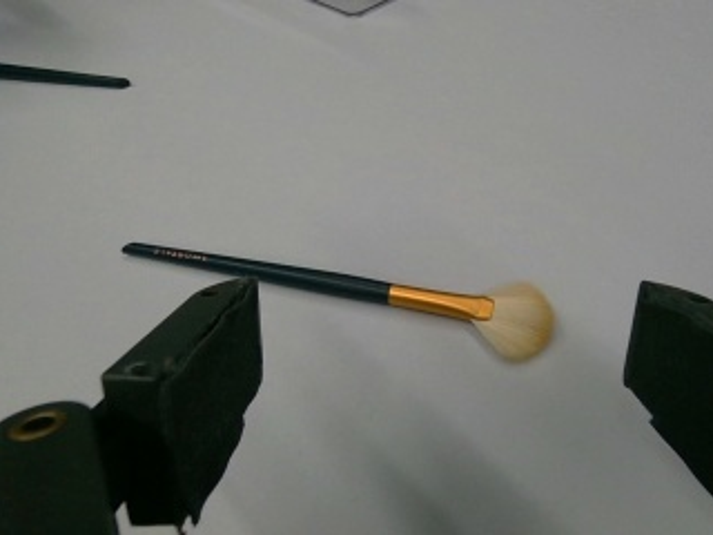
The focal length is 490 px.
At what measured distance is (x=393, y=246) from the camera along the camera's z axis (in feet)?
0.62

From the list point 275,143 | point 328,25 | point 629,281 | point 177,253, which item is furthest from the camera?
point 328,25

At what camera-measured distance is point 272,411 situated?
154mm

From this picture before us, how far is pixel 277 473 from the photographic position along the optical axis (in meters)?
0.14

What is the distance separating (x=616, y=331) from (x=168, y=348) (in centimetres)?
14.2

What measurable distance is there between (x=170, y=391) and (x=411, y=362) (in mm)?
103

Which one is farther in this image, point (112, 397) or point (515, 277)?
point (515, 277)

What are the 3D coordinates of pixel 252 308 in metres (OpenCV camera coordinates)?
(-0.019, 0.008, 0.094)

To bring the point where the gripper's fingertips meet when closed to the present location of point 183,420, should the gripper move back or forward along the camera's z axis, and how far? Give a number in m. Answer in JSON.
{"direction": "back", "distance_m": 0.042}

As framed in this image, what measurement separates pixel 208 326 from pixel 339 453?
0.264 feet

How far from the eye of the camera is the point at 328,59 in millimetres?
288

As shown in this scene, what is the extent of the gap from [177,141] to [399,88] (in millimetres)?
119

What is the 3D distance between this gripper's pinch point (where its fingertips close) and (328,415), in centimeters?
6.1

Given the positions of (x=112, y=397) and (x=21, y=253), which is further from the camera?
(x=21, y=253)

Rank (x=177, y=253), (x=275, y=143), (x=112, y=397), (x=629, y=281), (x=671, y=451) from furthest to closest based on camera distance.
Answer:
(x=275, y=143), (x=177, y=253), (x=629, y=281), (x=671, y=451), (x=112, y=397)

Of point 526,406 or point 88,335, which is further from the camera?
point 88,335

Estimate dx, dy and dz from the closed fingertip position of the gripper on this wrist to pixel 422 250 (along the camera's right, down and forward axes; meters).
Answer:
(0.008, -0.013, 0.076)

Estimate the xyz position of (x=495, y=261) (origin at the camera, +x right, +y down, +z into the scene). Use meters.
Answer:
(0.053, -0.002, 0.180)

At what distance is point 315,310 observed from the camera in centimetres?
17.6

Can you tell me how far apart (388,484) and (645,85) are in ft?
0.78

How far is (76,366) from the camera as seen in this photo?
0.569ft

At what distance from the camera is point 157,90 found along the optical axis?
0.28m

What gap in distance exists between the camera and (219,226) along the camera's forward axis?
20.9cm

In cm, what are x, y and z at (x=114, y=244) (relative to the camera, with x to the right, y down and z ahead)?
(-10.0, -1.0, 20.9)

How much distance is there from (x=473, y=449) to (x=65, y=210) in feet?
0.66

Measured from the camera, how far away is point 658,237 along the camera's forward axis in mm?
178

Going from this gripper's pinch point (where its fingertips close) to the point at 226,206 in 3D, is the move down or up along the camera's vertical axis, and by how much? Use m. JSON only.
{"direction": "up", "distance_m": 0.033}
